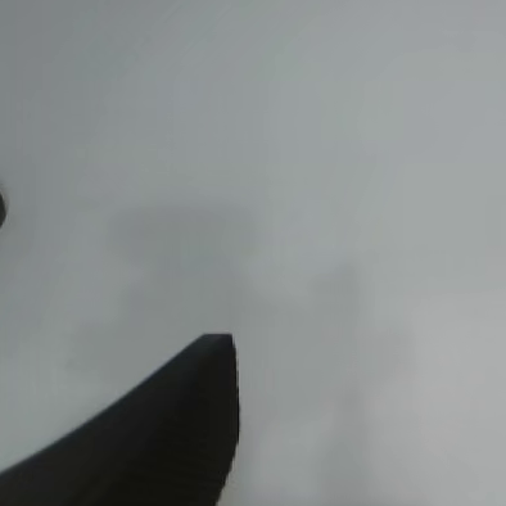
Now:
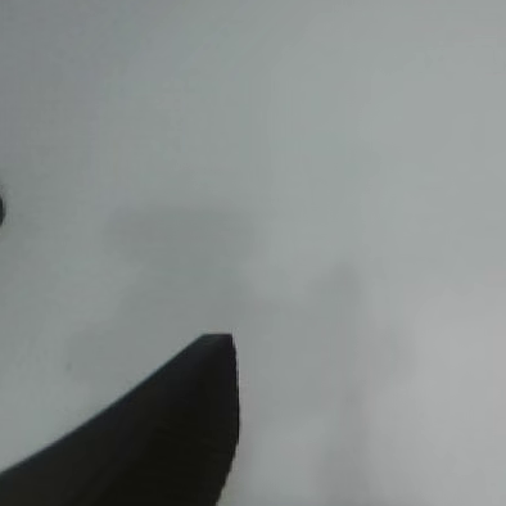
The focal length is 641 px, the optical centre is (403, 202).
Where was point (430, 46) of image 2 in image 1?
[431, 46]
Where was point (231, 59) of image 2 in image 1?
[232, 58]
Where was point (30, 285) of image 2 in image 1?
[30, 285]
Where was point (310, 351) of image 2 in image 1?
[309, 351]
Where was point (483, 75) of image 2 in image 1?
[484, 74]
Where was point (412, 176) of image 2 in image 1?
[413, 176]
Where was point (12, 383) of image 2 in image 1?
[12, 382]
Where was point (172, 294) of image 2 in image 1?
[172, 294]
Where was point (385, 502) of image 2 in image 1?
[385, 503]
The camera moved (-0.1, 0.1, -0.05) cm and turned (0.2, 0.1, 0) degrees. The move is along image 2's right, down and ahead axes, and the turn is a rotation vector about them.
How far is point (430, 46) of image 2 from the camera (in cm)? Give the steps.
Match in image 1: (431, 46)
Lens distortion: small
With the camera's turn undone = (431, 46) rotated by (-0.2, -0.1, 0) degrees = (430, 48)
Parallax in y = 48 - 46 = 2 px, too small to triangulate
Depth ≈ 50.5 cm
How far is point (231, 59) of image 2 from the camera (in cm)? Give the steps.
Match in image 1: (232, 58)
Lens distortion: small
With the camera's turn undone = (232, 58) rotated by (-0.2, -0.1, 0) degrees = (231, 60)
Parallax in y = 60 - 59 = 1 px, too small to triangulate
Depth ≈ 50.8 cm
